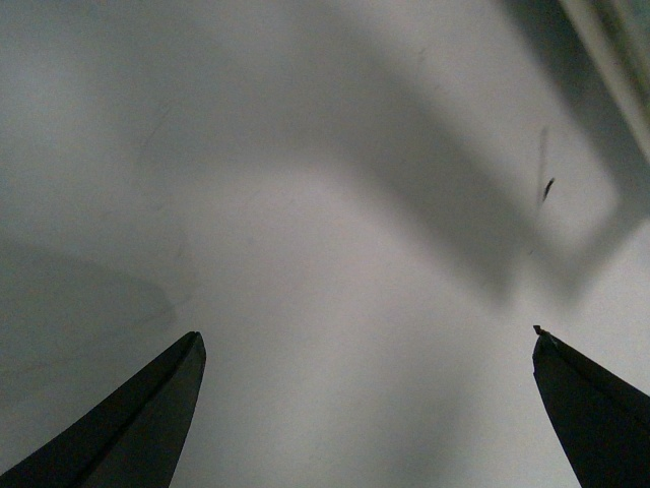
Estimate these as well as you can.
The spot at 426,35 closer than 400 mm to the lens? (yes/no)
Yes.

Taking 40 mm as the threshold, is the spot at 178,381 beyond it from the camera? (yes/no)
Yes.

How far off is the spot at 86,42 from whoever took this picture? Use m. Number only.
0.09

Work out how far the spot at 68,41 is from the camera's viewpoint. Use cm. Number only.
9

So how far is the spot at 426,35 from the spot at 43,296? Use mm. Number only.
144

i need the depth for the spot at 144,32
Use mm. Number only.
98

